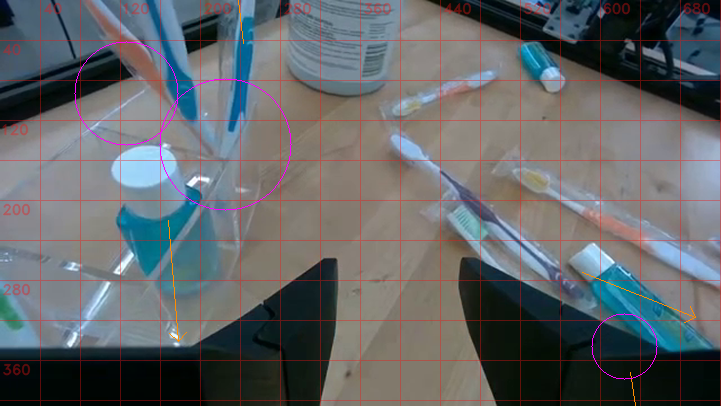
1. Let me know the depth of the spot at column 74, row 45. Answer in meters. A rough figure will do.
1.76
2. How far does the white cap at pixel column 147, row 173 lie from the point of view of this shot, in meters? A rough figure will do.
0.14
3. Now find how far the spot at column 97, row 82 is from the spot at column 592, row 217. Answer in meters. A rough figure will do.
0.43
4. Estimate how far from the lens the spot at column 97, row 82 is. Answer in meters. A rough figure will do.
0.30
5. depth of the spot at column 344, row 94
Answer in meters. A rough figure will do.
0.36
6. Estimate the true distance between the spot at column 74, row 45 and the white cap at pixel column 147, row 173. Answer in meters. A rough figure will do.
2.22
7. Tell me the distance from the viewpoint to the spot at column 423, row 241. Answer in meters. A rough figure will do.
0.26
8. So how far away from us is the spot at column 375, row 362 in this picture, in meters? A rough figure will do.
0.20
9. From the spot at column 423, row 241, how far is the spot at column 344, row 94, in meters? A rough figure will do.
0.18
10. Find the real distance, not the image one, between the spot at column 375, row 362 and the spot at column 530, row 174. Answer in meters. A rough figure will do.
0.22
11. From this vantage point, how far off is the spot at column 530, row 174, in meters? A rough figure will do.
0.32
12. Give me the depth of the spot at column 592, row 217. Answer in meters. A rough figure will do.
0.30
